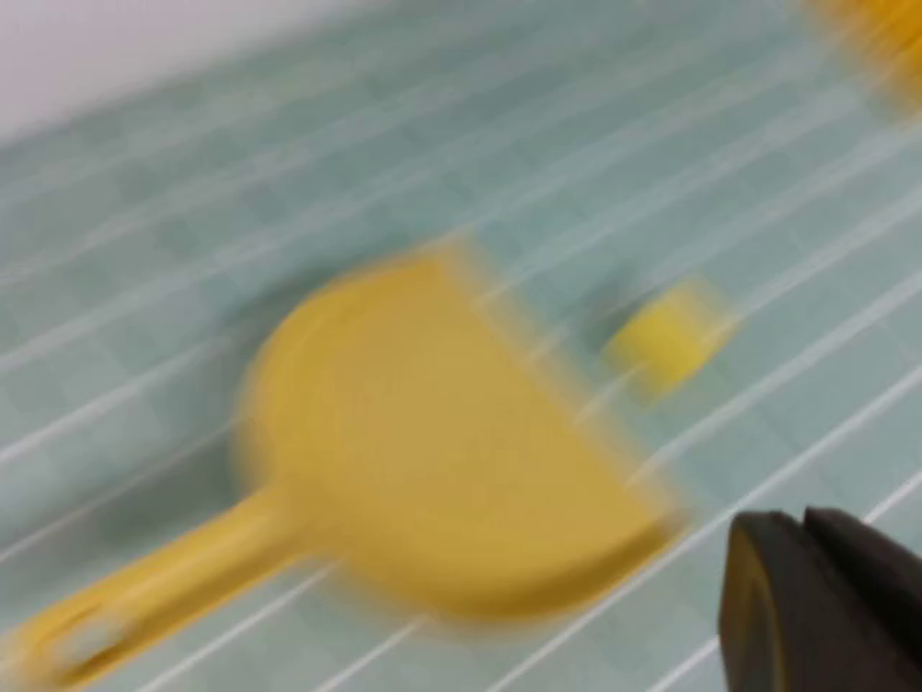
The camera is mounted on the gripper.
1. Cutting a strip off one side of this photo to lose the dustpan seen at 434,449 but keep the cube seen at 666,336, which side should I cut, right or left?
left
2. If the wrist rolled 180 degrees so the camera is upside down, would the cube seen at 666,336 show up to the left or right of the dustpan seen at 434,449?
left
